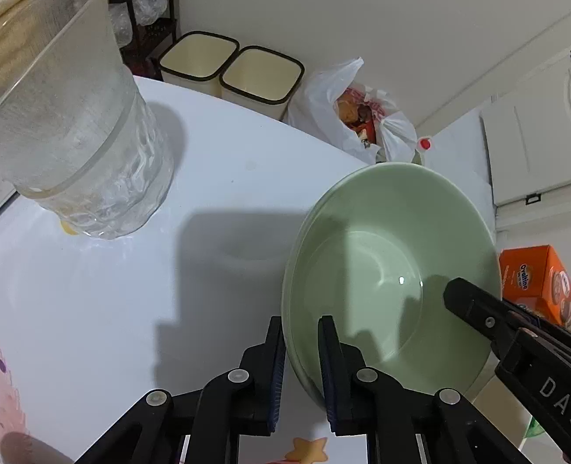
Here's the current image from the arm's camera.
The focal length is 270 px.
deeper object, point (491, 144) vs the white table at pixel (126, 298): Point (491, 144)
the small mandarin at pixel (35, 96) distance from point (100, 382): No small mandarin visible
